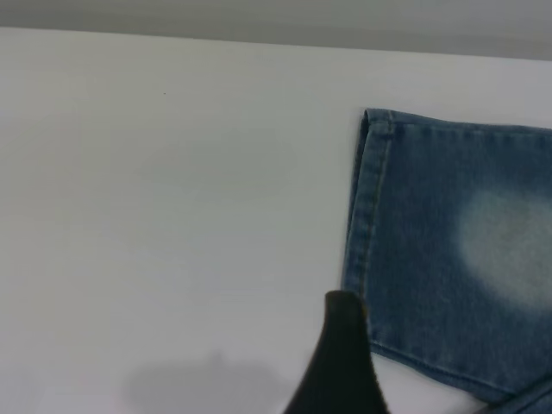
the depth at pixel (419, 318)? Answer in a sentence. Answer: It's about 14.9 inches away.
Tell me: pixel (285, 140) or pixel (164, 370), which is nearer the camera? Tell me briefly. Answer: Pixel (164, 370), it seems.
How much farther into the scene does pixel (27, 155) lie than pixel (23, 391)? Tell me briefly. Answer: Looks like 2.4 inches.
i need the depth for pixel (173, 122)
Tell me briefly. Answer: Estimated at 16.6 inches.
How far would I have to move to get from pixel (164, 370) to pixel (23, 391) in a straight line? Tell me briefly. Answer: About 3.3 inches, straight-line.
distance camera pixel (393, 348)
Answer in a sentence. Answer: It's roughly 14.5 inches from the lens.
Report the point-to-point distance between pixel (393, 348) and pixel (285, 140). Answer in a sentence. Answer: It comes to 7.2 inches.
